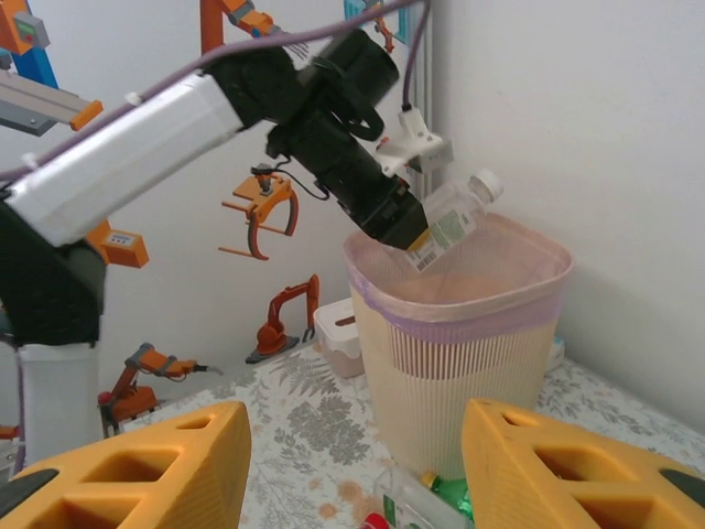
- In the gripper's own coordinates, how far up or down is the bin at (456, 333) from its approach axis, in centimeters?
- 18.9 centimeters down
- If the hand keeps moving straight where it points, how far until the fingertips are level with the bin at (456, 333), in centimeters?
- approximately 29.8 centimeters
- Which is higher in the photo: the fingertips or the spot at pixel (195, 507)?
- the fingertips
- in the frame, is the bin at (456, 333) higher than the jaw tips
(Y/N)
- Y
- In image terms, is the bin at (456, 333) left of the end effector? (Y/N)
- N
